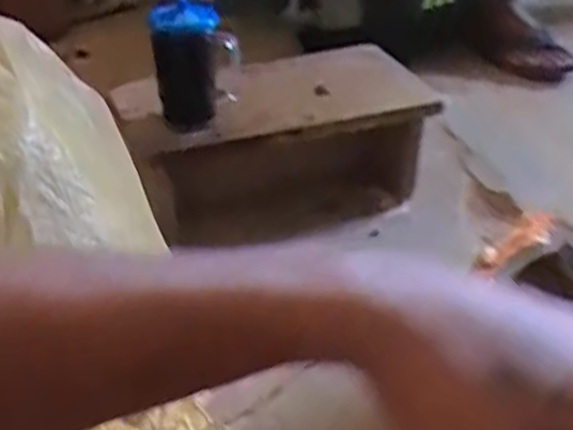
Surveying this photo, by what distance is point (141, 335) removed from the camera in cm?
23.7

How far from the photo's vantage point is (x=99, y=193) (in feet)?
1.821

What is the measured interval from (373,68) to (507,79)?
1.359ft

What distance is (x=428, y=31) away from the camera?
1304 mm

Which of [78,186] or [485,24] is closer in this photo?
[78,186]

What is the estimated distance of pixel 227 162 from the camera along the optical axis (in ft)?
2.912

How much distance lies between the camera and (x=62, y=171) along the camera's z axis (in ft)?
1.748

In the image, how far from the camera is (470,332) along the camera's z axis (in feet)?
0.792

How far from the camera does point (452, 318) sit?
24.1cm

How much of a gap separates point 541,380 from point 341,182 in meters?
0.751

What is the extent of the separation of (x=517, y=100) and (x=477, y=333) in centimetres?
113.7

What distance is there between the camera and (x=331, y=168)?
3.156 feet

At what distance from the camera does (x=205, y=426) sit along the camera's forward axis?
67.8 centimetres

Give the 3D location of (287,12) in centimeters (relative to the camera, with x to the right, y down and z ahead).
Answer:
(0.1, -41.1, 154.2)

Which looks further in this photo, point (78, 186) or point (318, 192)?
point (318, 192)

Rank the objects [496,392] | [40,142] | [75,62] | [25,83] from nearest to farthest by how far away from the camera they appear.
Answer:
1. [496,392]
2. [40,142]
3. [25,83]
4. [75,62]

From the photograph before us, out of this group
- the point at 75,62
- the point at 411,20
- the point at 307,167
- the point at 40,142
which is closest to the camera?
the point at 40,142

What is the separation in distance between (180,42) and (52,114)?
1.083 ft

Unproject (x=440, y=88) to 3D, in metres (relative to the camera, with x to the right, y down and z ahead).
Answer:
(0.265, -0.217, 1.311)

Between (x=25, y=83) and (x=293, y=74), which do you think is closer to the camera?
(x=25, y=83)

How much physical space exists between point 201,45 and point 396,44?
19.82 inches

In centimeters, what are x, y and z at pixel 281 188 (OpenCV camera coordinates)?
(-0.6, -3.3, 95.5)

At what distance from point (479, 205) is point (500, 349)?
879mm
